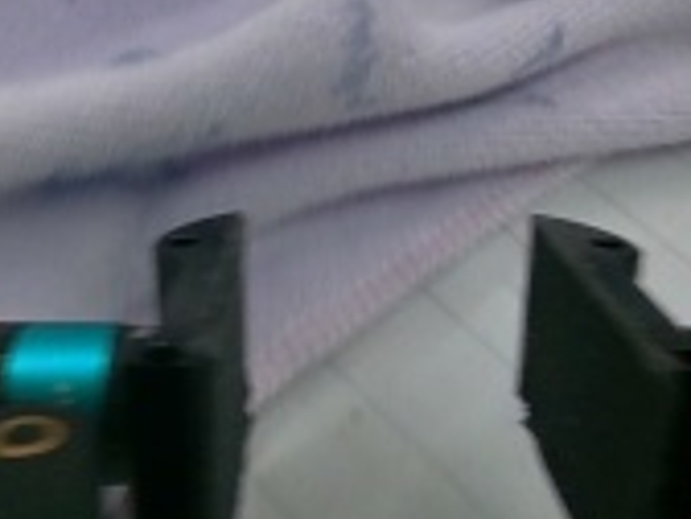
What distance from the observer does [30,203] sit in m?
0.114

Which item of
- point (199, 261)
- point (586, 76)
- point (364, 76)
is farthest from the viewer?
point (586, 76)

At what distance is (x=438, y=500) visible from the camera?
118mm

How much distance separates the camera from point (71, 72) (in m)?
0.131

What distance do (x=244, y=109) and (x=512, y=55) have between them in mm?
52

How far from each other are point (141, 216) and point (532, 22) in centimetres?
7.9

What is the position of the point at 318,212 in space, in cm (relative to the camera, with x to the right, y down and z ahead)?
(-0.4, -0.8, 14.1)

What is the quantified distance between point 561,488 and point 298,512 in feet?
0.122

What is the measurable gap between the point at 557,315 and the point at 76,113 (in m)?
0.065

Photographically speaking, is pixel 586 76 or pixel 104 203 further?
pixel 586 76

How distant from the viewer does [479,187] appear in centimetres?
15.1

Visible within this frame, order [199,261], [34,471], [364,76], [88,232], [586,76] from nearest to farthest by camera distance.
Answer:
[34,471]
[199,261]
[88,232]
[364,76]
[586,76]

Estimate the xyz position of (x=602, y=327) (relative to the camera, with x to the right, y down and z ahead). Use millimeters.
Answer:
(23, 6, 83)

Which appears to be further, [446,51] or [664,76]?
[664,76]

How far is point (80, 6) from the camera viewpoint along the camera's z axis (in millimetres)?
136

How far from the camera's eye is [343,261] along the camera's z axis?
0.448 ft

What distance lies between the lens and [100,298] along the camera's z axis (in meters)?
0.110

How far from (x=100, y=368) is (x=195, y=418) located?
10 mm

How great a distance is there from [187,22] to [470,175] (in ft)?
0.177

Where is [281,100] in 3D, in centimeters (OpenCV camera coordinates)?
(-1.0, -2.3, 13.1)

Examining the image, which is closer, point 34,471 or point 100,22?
point 34,471

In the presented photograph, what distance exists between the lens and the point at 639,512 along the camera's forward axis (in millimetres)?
76

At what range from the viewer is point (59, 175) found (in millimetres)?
114
